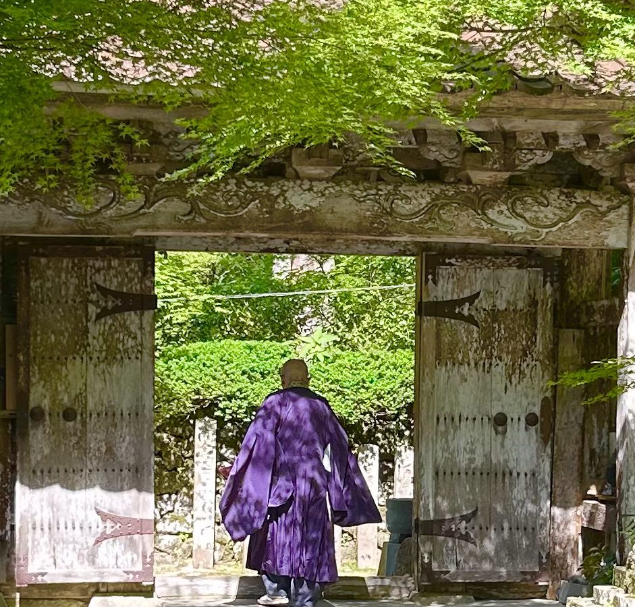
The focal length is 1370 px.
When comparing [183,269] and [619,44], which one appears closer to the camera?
[619,44]

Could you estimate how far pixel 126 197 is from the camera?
859 cm

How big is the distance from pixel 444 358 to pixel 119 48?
18.6ft

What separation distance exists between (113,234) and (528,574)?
13.8 feet

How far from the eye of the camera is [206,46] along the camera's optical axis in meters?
5.03

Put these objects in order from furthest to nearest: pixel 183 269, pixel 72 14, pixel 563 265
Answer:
pixel 183 269 → pixel 563 265 → pixel 72 14

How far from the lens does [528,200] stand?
367 inches

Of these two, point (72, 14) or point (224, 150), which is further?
point (224, 150)

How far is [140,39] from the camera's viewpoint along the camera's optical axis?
4816 mm

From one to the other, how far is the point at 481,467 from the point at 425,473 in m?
0.45

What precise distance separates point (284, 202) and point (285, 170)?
0.24 m

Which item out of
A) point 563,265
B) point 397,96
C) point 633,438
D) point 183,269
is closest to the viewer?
point 397,96

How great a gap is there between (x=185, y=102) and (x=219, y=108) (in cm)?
233

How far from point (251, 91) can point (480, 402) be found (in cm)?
568

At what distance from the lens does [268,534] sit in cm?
942

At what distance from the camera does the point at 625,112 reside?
317 inches

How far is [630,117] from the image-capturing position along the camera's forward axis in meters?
8.07

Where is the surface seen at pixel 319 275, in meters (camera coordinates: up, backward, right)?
(0.35, -17.14, 0.02)

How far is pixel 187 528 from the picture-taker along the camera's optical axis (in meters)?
14.7

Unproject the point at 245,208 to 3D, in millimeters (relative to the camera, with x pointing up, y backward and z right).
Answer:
(621, -8933, -468)

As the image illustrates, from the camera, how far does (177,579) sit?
11.5 m

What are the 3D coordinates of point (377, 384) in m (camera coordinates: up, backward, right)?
(-0.88, -15.09, 0.66)
